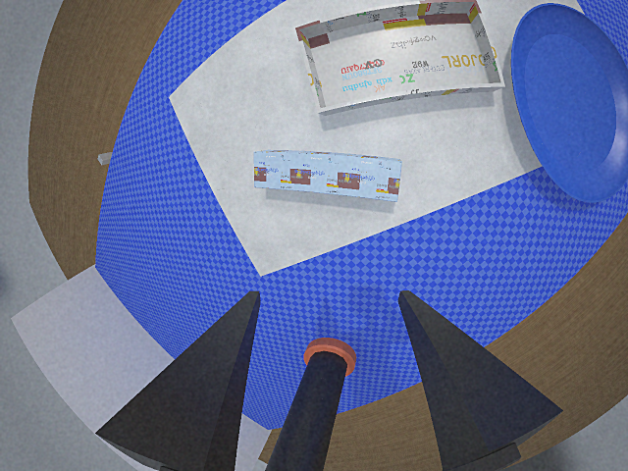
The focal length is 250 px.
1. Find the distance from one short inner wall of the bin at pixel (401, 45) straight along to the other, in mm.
196
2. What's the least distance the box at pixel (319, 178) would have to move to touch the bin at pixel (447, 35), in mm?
43
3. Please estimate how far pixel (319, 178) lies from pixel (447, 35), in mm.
228
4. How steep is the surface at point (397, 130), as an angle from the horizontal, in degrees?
0
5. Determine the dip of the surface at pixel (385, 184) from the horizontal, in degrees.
0
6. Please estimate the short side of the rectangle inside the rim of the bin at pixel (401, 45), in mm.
98
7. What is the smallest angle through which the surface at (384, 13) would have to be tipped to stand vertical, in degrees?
1
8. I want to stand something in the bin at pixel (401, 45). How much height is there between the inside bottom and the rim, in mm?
30
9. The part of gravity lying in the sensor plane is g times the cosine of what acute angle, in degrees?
63
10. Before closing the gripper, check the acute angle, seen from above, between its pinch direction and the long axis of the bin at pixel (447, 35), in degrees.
15
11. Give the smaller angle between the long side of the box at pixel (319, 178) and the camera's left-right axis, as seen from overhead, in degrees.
2
